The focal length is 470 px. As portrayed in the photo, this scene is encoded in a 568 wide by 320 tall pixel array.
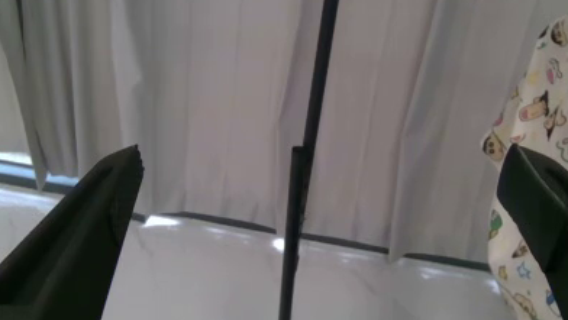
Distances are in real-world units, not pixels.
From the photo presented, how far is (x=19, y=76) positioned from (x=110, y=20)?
1.137 feet

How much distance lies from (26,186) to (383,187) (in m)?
1.36

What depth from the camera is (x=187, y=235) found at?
5.608 ft

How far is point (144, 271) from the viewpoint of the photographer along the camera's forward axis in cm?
153.4

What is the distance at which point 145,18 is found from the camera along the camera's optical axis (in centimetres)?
145.1

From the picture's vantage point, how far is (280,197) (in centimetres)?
168.8

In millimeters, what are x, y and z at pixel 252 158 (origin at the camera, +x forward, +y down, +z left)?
(1677, -3, 109)

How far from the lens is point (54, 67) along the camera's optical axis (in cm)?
155.7

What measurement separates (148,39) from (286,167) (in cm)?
61.3

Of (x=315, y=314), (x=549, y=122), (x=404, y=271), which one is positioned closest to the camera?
(x=549, y=122)

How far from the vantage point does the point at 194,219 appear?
1780 mm

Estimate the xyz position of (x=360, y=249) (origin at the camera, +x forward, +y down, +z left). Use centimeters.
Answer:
(173.2, 33.4, -28.2)

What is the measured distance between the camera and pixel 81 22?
1.49 meters

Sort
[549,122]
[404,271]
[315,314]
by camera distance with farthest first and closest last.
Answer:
[404,271]
[315,314]
[549,122]

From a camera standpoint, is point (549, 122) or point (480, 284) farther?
point (480, 284)

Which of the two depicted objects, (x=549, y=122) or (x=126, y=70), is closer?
(x=549, y=122)

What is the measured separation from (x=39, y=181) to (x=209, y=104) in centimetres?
69.3

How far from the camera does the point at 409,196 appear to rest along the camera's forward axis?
1620mm

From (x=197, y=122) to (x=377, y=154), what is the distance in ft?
2.07

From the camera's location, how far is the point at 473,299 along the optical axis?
157.1 centimetres

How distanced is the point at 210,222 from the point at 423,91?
89.5cm

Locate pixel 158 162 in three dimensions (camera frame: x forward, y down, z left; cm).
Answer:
(169.7, 1.2, 45.0)

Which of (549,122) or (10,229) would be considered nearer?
(549,122)
